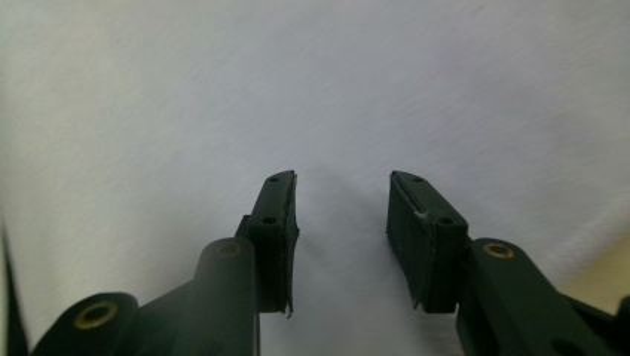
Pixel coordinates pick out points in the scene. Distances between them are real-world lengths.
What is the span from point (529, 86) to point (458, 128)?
0.132ft

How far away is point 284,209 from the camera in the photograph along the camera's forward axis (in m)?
0.081

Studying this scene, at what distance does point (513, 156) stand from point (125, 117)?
0.211 meters

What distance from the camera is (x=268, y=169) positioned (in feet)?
0.536

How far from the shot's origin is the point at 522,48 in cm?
16.2

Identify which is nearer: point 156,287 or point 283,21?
point 156,287

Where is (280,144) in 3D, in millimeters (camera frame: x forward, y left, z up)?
(168, 18, 17)

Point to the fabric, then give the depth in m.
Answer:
(312, 97), 0.175 m

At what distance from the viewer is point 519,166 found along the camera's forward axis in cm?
14.0

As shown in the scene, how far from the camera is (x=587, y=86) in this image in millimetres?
148

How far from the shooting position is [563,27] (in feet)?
0.530

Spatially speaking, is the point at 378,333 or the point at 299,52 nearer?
the point at 378,333

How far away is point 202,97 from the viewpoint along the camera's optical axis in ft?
0.622

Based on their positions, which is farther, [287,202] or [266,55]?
[266,55]

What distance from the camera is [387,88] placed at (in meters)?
0.168

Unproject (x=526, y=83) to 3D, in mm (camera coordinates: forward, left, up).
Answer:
(154, -102, 45)

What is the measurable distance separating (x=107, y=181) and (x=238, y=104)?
85 mm
